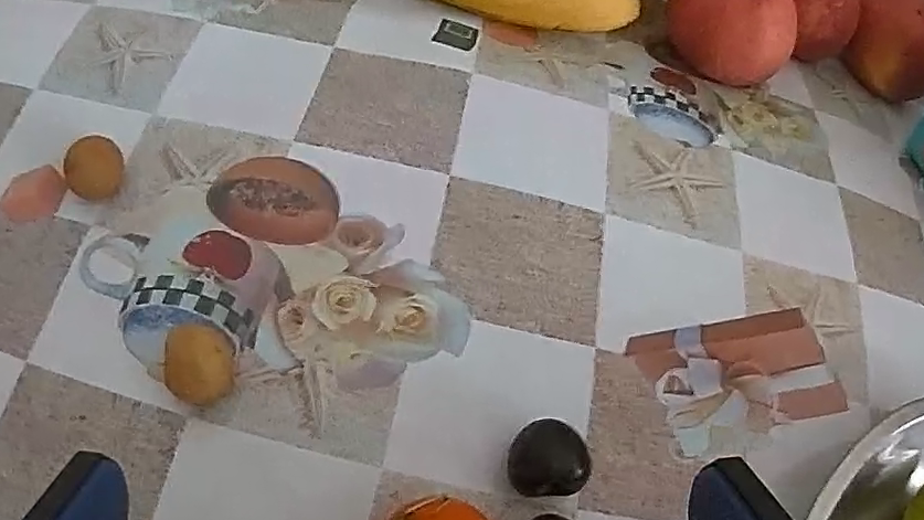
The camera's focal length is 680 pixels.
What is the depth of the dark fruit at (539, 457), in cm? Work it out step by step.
Real size ≈ 2.6 cm
Edges: (507, 457), (590, 457)
Size in pixels = 590 - 507 = 83 px
Depth = focal length * real size / size in pixels = 680 * 2.6 / 83 = 21.3 cm
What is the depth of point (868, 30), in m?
0.334
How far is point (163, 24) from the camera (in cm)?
30.7
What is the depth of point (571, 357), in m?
0.236
